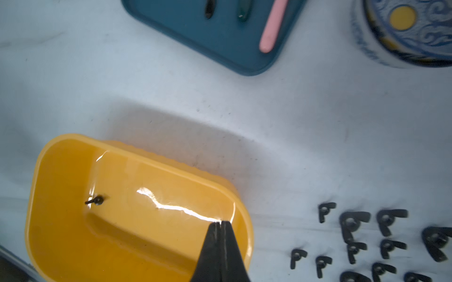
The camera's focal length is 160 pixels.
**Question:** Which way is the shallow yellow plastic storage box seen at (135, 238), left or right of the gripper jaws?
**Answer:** left

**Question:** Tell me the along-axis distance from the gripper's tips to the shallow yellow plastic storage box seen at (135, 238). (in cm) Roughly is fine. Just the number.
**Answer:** 8

